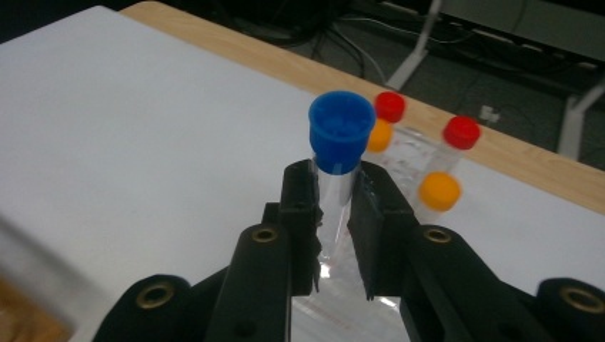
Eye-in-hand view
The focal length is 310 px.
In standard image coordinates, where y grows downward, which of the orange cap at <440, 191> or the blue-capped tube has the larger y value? the orange cap
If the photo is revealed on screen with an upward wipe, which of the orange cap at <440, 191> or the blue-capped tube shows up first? the orange cap
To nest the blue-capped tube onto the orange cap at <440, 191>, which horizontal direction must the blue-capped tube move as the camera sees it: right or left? right
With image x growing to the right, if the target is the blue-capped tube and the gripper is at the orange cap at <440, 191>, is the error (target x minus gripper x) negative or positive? negative
